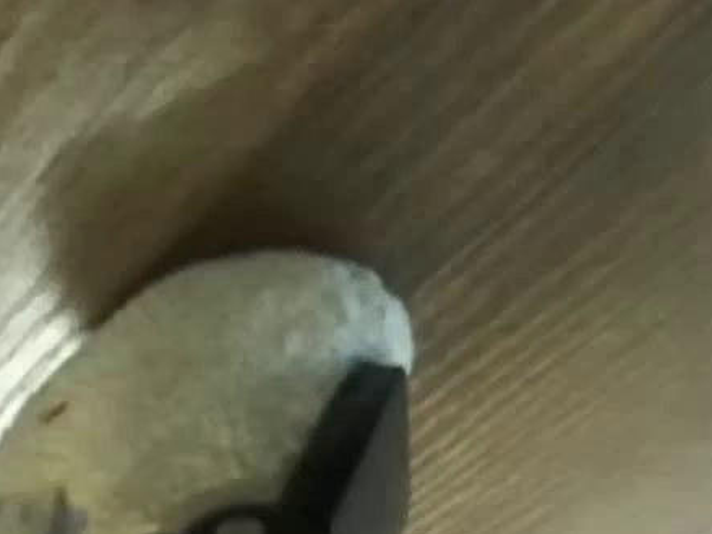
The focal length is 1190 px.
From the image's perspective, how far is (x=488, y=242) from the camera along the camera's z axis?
16.1cm

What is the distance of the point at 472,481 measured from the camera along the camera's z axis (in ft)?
0.635

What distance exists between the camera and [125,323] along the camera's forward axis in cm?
15.4

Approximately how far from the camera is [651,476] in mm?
193

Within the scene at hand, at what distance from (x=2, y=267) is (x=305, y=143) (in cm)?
4.5

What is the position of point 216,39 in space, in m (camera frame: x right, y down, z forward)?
(-0.016, -0.026, 0.141)

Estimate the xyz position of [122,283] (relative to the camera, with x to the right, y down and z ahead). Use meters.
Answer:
(-0.031, 0.002, 0.167)

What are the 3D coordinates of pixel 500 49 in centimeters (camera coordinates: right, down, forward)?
(1.7, -2.6, 14.1)

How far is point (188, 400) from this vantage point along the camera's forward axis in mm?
141

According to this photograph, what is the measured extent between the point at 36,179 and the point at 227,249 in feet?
0.083

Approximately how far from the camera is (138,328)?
15.2cm

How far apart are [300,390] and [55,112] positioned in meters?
0.044

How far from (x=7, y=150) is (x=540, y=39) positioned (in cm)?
6.6

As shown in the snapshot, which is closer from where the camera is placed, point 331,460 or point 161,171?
point 331,460

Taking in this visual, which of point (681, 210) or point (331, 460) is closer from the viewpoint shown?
point (331, 460)

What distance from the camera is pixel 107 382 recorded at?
14.7 centimetres

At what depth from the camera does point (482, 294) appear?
0.167m

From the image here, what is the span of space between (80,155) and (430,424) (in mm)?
67

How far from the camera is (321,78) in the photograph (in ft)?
0.474
